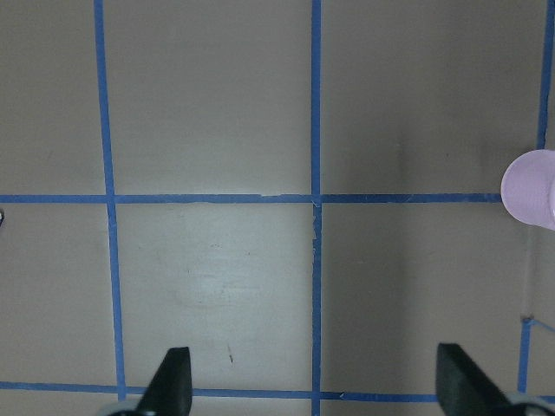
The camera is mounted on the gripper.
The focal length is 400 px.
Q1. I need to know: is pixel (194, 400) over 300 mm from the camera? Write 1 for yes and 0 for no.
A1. 1

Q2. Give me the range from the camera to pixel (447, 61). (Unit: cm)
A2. 42.9 cm.

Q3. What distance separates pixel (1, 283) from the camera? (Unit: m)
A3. I'd estimate 0.491 m.

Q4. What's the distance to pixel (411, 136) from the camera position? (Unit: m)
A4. About 0.440 m.

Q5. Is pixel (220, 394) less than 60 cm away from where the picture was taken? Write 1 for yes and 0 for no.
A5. 1

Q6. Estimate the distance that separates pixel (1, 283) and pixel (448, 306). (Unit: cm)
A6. approx 53.7 cm

